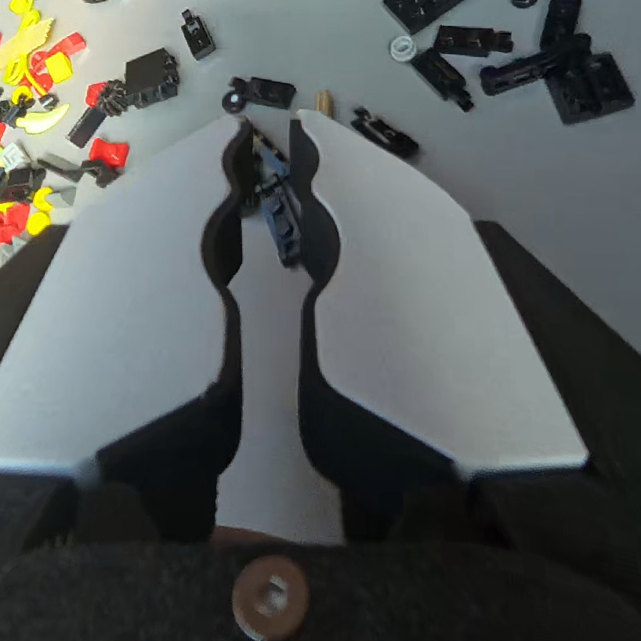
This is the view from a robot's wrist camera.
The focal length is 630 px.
**Question:** Work out how far the surface at x=542, y=336 is from the camera's viewpoint. I need it in inches.
**Answer:** The surface at x=542, y=336 sits about 3.2 inches away.

**Question:** nearer the camera? the surface at x=23, y=23 or the surface at x=395, y=360
**Answer:** The surface at x=395, y=360 is closest.

**Question:** How far from the camera would you say the surface at x=471, y=528 is in inches?
**Answer:** The surface at x=471, y=528 sits about 2.7 inches away.

